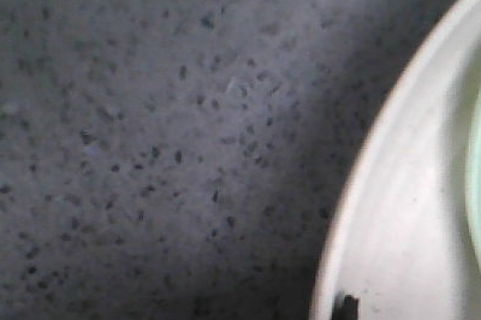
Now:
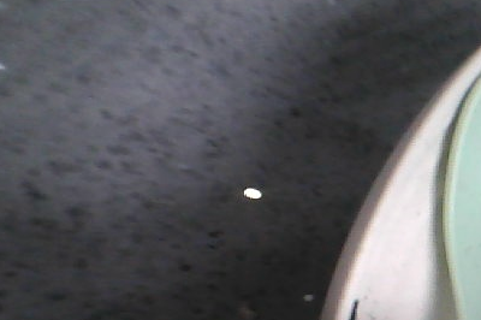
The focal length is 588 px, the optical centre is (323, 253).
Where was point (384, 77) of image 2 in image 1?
out of view
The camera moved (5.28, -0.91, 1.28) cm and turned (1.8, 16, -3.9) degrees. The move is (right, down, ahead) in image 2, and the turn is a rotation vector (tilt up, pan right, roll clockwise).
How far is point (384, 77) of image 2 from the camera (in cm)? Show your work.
In image 1: out of view, so can't triangulate
Depth by eye ≈ 21.3 cm
